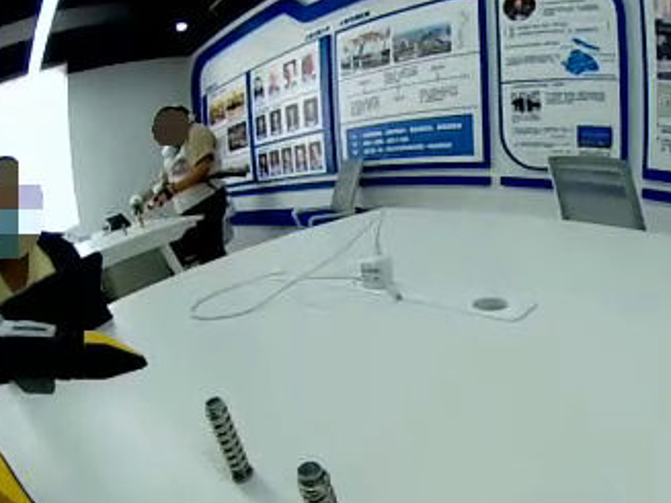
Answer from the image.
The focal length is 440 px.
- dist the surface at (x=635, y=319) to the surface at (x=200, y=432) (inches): 17.7
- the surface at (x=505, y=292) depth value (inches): 20.1
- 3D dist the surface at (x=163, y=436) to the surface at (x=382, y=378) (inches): 7.8
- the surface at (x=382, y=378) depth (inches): 13.9
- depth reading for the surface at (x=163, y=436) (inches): 12.7
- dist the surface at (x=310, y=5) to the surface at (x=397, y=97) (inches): 48.8
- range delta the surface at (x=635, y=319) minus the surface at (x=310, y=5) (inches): -105.7
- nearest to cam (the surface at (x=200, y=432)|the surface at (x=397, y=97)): surface at (x=200, y=432)
